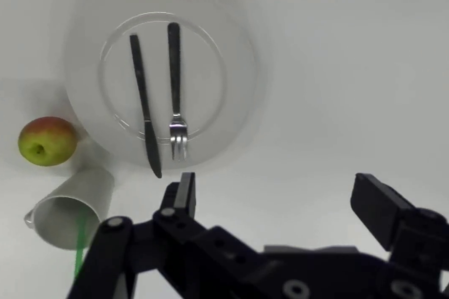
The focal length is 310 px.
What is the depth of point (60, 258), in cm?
54.7
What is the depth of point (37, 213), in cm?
40.0
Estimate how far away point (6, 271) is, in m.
0.55
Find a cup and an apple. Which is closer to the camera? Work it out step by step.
Cup: at (72, 206), depth: about 46.4 cm
Apple: at (47, 141), depth: about 39.1 cm
Compare the depths: 39.1 < 46.4
Answer: apple
